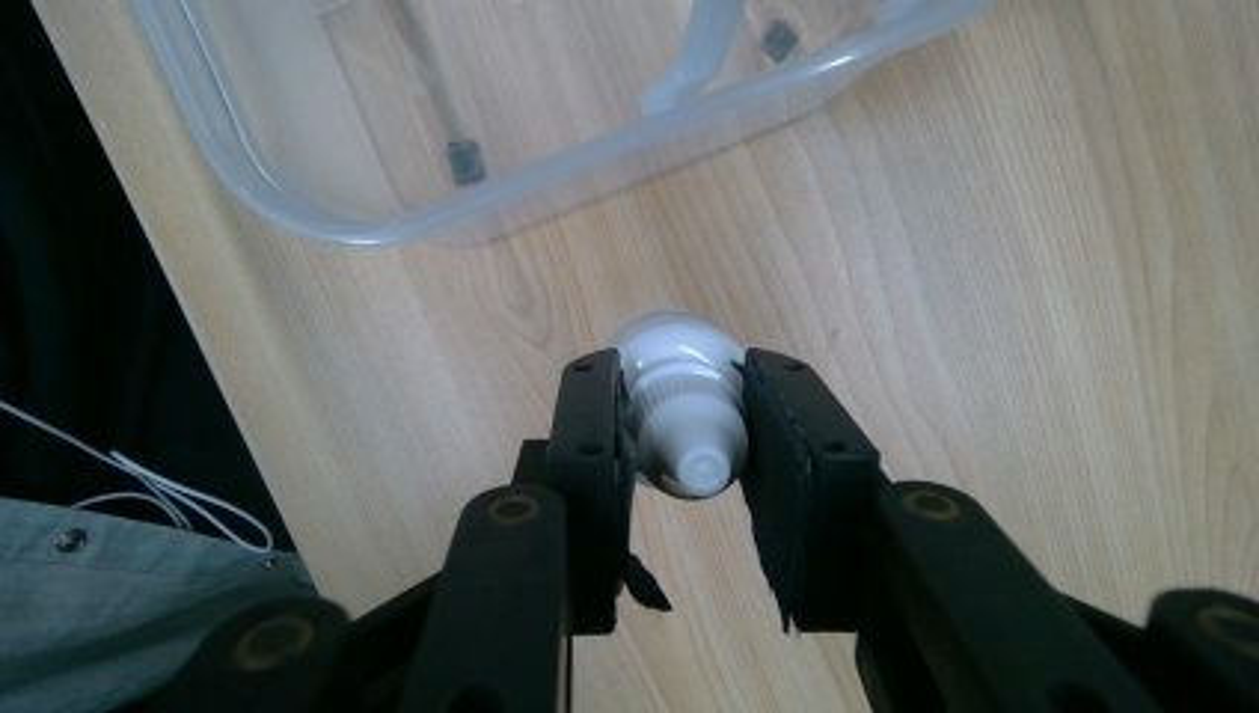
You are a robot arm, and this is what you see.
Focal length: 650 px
Not the length, the width: how wide is the bottle? 1.6 cm.
